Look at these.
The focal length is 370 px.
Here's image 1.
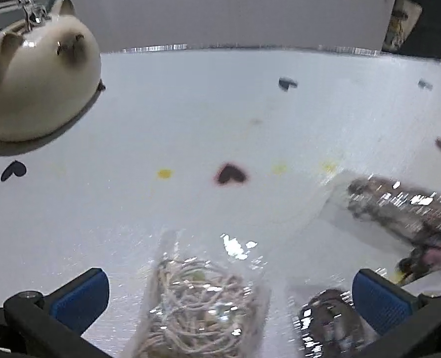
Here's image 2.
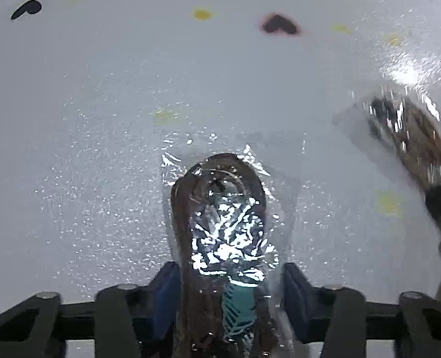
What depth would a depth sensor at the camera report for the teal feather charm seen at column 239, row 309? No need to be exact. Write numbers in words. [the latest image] one hundred thirty-six millimetres
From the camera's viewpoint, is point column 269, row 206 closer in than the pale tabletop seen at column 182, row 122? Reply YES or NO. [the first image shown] YES
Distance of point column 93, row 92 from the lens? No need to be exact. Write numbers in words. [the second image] two hundred twenty-three millimetres
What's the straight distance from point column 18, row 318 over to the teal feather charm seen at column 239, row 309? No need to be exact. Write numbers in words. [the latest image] eighty-three millimetres
